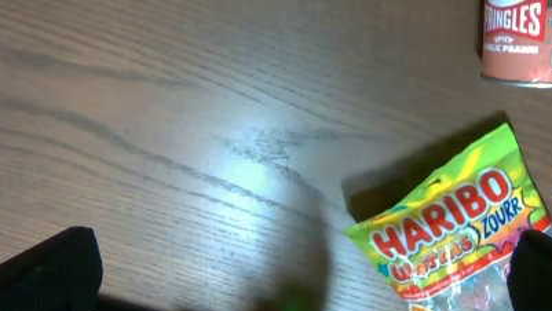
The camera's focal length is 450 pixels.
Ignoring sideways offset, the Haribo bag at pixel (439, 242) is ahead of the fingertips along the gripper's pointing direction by 0.174 meters.
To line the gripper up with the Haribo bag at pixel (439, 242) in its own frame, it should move 0.102 meters right and 0.168 meters down.
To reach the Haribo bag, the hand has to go right.
